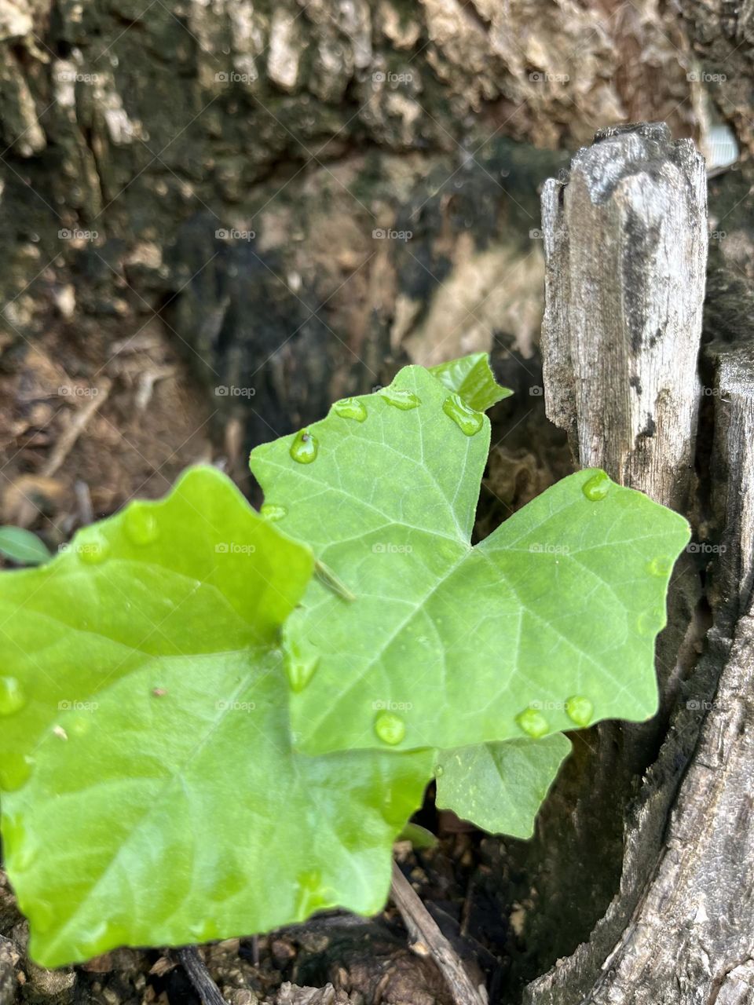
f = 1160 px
The estimated distance from the small twig located at (75,429) to the green leaf located at (463,596) is 169mm.
The actual distance between the point at (628,308) and the point at (309,493) is close to 58mm.
From where the picture was taken, the green leaf located at (463,596) is about 173mm away.
The distance between the camera and the point at (497,275) comes out to 273mm.
The camera is separated from the small twig located at (75,429) by 310mm.
Relative to the camera, the point at (628,308) sits at a depth of 182mm.
The point at (43,613) has a depth from the camera of 161mm.
